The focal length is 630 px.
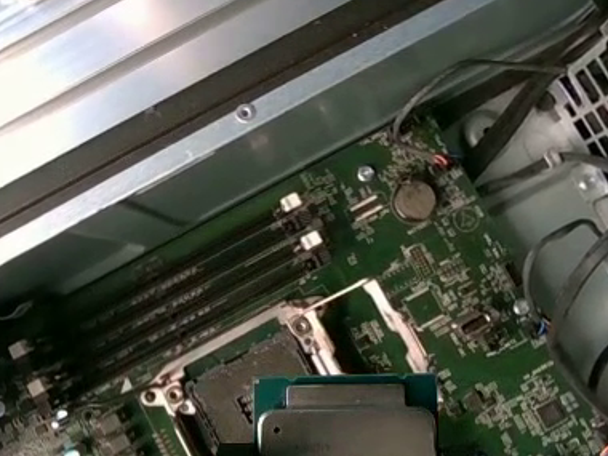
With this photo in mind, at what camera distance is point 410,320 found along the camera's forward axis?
0.311 m

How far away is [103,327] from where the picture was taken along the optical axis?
0.316 m

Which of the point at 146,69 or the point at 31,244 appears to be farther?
the point at 146,69

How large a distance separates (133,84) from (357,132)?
4.71 inches

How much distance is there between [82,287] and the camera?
31.7 centimetres

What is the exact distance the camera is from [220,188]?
0.890 ft

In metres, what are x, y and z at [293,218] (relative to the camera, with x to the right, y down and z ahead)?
(-0.005, -0.005, 0.314)

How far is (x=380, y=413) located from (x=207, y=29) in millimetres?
239

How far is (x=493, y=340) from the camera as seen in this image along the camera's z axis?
30.7cm

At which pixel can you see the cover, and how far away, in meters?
[405,327], 0.306 meters

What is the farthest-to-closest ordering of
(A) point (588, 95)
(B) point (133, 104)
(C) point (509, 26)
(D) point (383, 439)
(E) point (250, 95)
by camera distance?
(B) point (133, 104)
(A) point (588, 95)
(C) point (509, 26)
(E) point (250, 95)
(D) point (383, 439)

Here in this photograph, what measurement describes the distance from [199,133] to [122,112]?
0.572 feet

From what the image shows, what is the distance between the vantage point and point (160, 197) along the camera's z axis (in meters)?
0.238

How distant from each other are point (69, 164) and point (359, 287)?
17.5 cm

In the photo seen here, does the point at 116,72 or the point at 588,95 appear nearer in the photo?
the point at 588,95

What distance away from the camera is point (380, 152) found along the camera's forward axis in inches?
12.56

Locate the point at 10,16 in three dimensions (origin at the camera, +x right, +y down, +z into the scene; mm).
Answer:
(-156, -112, 334)

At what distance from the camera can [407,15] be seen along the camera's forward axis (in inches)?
6.73
